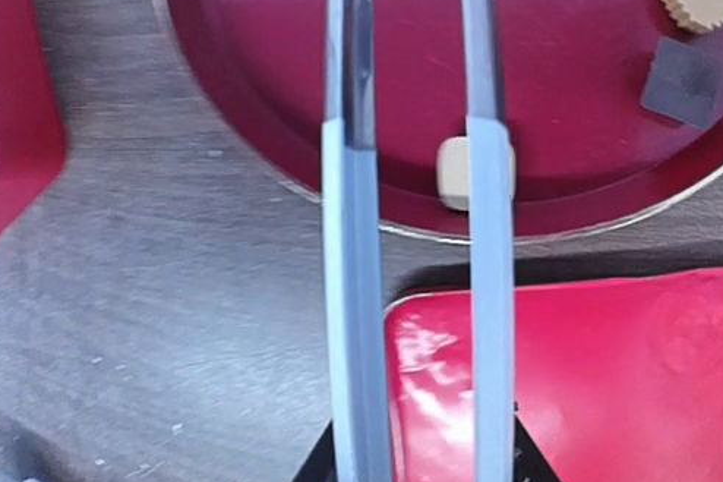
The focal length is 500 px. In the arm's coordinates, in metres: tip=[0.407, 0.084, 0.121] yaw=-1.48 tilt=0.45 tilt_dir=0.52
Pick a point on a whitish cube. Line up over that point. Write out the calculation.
Whitish cube: pixel (454, 173)
Where the gripper would land: (476, 302)
Error right in the picture ~ -0.006 m
Error up in the picture ~ 0.052 m
Picture right, in the arm's axes = (cos(yaw), sin(yaw)) = (cos(-1.48), sin(-1.48)) = (0.091, -0.996)
Picture up, in the arm's axes = (-sin(yaw), cos(yaw)) = (0.996, 0.091)
Move = error right * picture right + error up * picture up = -0.006 * (0.091, -0.996) + 0.052 * (0.996, 0.091) = (0.051, 0.011) m
Target = tip + move = (0.407, 0.084) + (0.051, 0.011) = (0.458, 0.095) m
Length of the move = sqrt(0.051**2 + 0.011**2) = 0.052 m
Lined up to begin with (within 0.02 m)? 0.052 >= 0.02, so no
